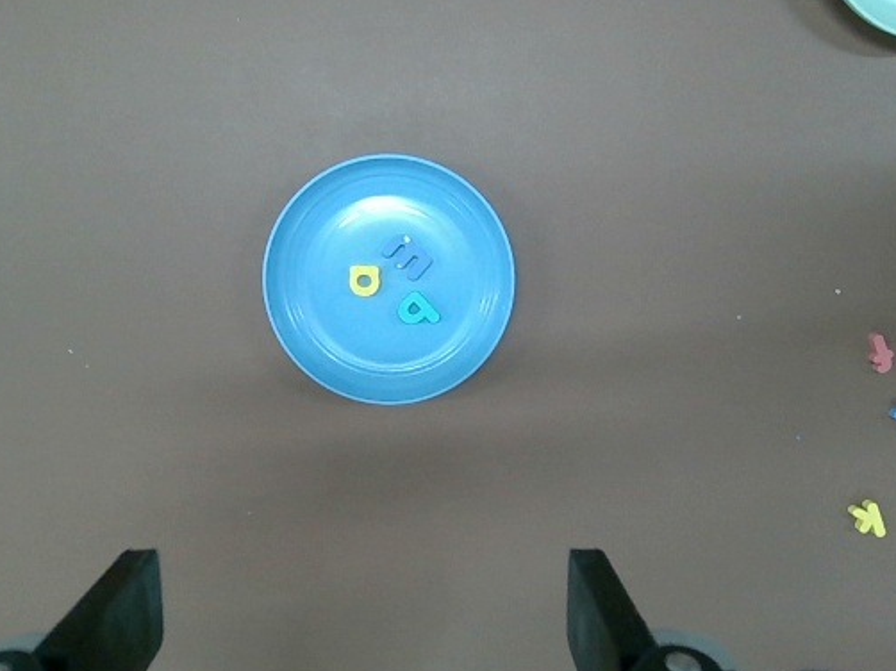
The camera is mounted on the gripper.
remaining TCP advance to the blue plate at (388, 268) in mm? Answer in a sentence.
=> Moving straight along its axis, the tool tip reaches the level of the blue plate at (388, 268) after 397 millimeters.
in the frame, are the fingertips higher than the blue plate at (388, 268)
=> No.
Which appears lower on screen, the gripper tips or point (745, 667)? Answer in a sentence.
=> In the frame, point (745, 667) appears lower than the gripper tips.
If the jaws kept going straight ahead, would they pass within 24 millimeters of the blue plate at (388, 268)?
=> no
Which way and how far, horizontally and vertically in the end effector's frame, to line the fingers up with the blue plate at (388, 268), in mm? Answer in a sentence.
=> The sideways and vertical offset from the gripper's axis to the blue plate at (388, 268) is 8 millimeters left and 56 millimeters up.
